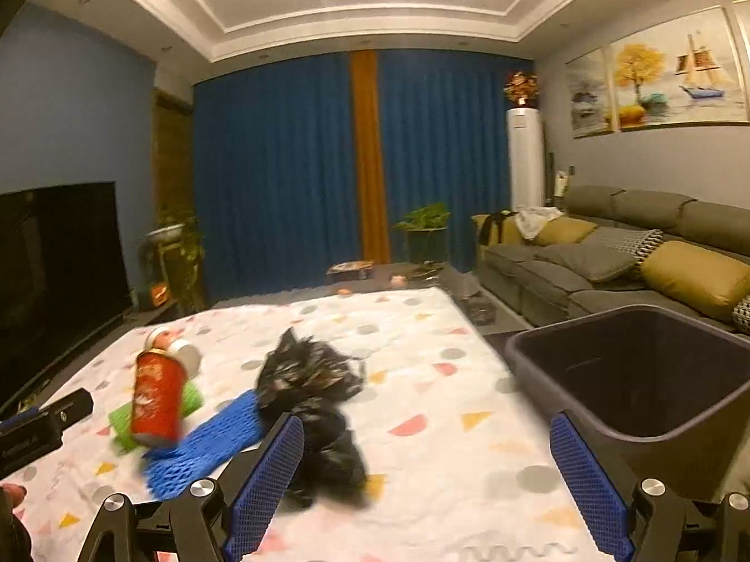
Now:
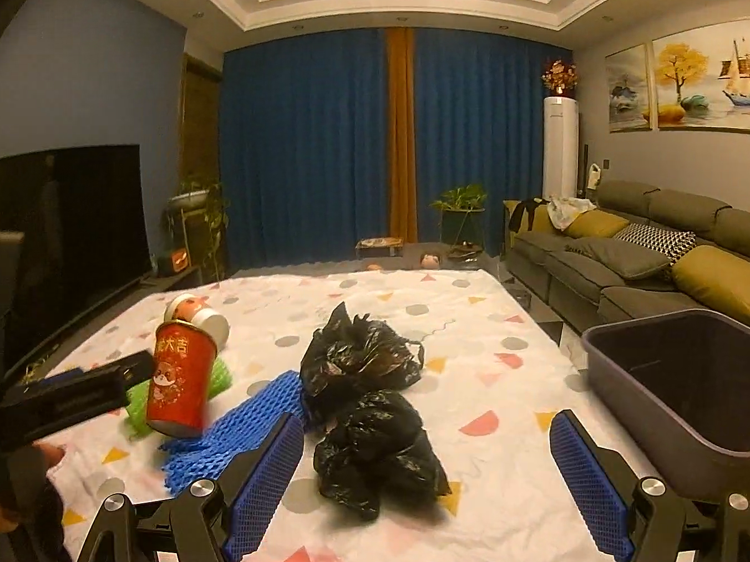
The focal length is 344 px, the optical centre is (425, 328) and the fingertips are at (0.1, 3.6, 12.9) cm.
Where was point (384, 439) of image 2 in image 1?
[313, 437]
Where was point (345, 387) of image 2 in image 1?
[290, 399]
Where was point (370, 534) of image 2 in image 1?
[305, 517]
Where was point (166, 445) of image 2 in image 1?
[148, 454]
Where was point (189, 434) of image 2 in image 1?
[167, 444]
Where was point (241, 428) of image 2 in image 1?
[209, 438]
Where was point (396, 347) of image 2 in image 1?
[337, 364]
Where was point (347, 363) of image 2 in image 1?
[292, 379]
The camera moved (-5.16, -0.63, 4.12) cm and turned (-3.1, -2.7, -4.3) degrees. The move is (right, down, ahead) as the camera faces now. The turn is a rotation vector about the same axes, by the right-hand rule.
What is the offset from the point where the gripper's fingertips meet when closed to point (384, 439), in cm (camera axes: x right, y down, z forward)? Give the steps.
Match in image 1: (313, 437)
Lens distortion: too large to triangulate
Depth: about 19.9 cm
Right of the camera: about -2.5 cm
Down from the camera: about 6.7 cm
Offset = (right, down, depth) - fingertips = (-2.5, 6.7, 19.9) - (0.1, 3.6, 12.9) = (-2.6, 3.1, 7.0) cm
Between the fingers? no
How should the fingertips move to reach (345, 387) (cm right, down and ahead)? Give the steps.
Match in image 1: (290, 399)
Lens distortion: too large to triangulate
Depth: about 27.3 cm
Right of the camera: about -6.6 cm
Down from the camera: about 4.8 cm
Offset = (right, down, depth) - fingertips = (-6.6, 4.8, 27.3) - (0.1, 3.6, 12.9) = (-6.7, 1.2, 14.4) cm
Between the fingers? no
